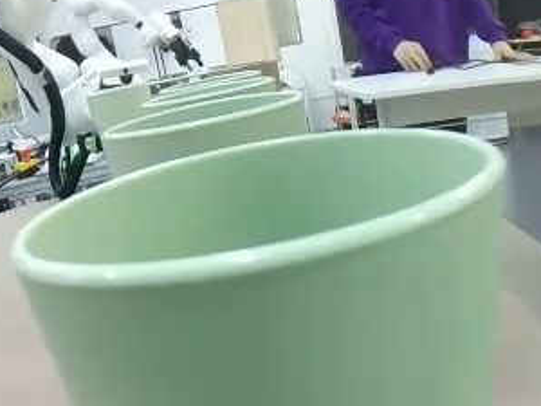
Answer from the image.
Order pixel column 458, row 87 and pixel column 2, row 354 by distance to the camera: which is closest? Answer in a sentence.
=> That's pixel column 2, row 354.
What distance is there between pixel column 390, row 267 and pixel column 44, row 181 in centimetres? Round it. Tell me briefly.
=> About 243 cm.
Does the camera see pixel column 44, row 181 from a shorter distance than pixel column 390, row 267?
=> No
Quick sanity check: pixel column 255, row 29 more than 300 cm out from the camera?
=> No
